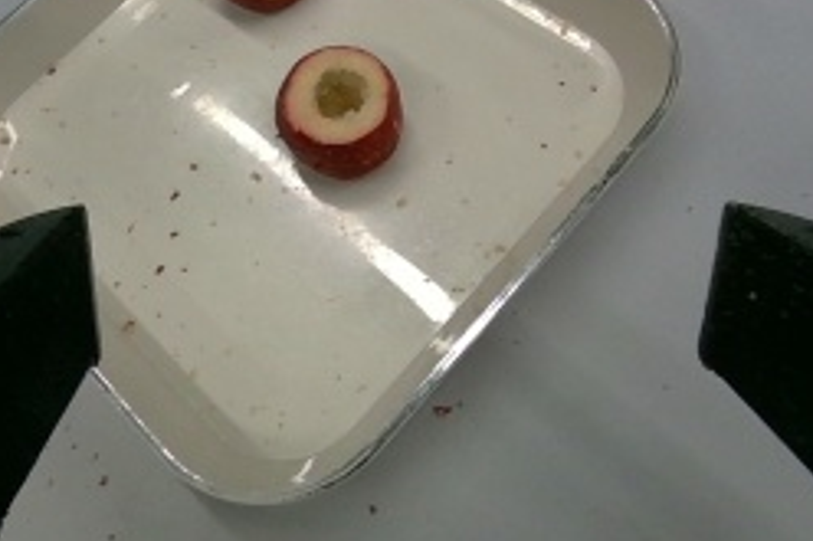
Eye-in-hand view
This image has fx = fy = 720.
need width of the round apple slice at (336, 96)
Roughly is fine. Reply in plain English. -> It's about 29 millimeters across.
